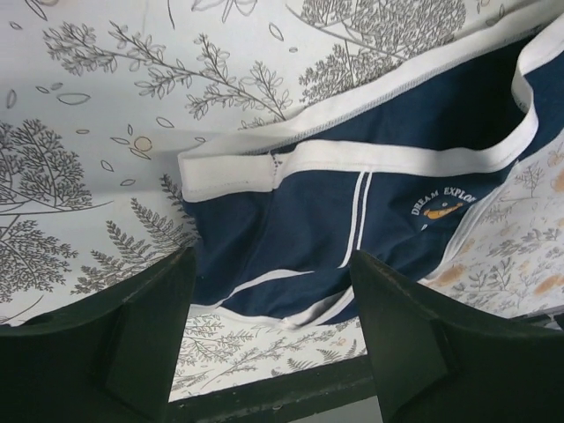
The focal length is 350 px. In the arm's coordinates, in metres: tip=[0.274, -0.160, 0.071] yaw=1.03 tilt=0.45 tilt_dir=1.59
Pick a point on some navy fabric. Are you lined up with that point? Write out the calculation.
Navy fabric: pixel (294, 226)
Where the gripper would land: (254, 225)
Gap right in the image ≈ 0.027 m
Gap up in the image ≈ -0.018 m
Image right, in the arm's axes = (cos(yaw), sin(yaw)) = (cos(1.03), sin(1.03)) = (0.515, 0.857)
Image up, in the arm's axes = (-sin(yaw), cos(yaw)) = (-0.857, 0.515)
Move = gap right × image right + gap up × image up = 0.027 × (0.515, 0.857) + (-0.018) × (-0.857, 0.515) = (0.029, 0.014) m
Goal = tip + move = (0.274, -0.160) + (0.029, 0.014) = (0.303, -0.146) m
Length of the move = √(0.029² + 0.014²) = 0.032 m
Lined up (within 0.02 m)? 0.032 ≥ 0.02, so no
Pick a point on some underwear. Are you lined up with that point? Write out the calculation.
Underwear: pixel (400, 191)
Where the gripper would land: (254, 225)
Gap right in the image ≈ 0.107 m
Gap up in the image ≈ -0.019 m (as if seen from straight overhead; perspective puts the point's pixel above the landing spot)
Image right, in the arm's axes = (cos(yaw), sin(yaw)) = (cos(1.03), sin(1.03)) = (0.515, 0.857)
Image up, in the arm's axes = (-sin(yaw), cos(yaw)) = (-0.857, 0.515)
Move = gap right × image right + gap up × image up = 0.107 × (0.515, 0.857) + (-0.019) × (-0.857, 0.515) = (0.071, 0.082) m
Goal = tip + move = (0.274, -0.160) + (0.071, 0.082) = (0.345, -0.078) m
Length of the move = √(0.071² + 0.082²) = 0.108 m
Lined up (within 0.02 m)? 0.108 ≥ 0.02, so no
